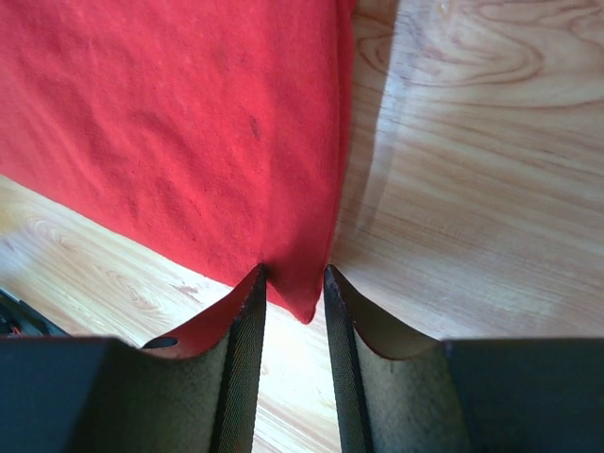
How far am I from the red cloth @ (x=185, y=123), measured at the fingertips, in centimetres?
7.2 centimeters
